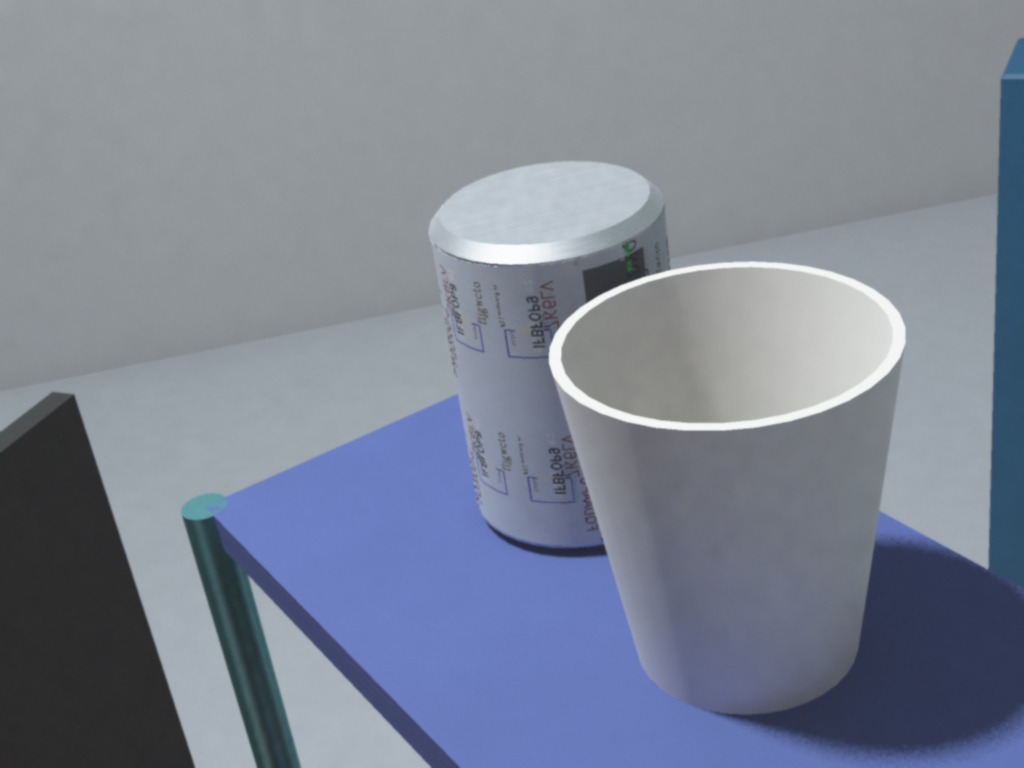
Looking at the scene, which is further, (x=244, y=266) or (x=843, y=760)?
(x=244, y=266)

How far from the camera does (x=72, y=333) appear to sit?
4070 millimetres

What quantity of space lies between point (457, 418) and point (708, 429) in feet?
0.765

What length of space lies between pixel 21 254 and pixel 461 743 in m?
3.795

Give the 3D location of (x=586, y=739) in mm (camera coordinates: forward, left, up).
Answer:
(403, -21, -98)

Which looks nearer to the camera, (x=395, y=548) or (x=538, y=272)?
(x=538, y=272)

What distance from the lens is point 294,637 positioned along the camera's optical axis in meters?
2.948

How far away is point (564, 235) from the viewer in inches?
16.93

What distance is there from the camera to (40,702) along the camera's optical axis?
1.037m

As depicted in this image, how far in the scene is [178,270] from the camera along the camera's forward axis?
158.93 inches

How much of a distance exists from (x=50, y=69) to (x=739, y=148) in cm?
187.5

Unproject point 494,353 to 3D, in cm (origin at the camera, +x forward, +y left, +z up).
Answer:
(44.7, 0.5, 0.9)

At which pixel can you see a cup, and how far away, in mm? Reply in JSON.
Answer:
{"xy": [736, 501], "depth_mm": 356}

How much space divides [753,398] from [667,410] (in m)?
0.026

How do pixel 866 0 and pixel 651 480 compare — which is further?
pixel 866 0

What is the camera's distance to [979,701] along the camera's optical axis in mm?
395

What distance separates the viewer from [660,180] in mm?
4154

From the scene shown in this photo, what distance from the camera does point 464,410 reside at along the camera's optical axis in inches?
18.75
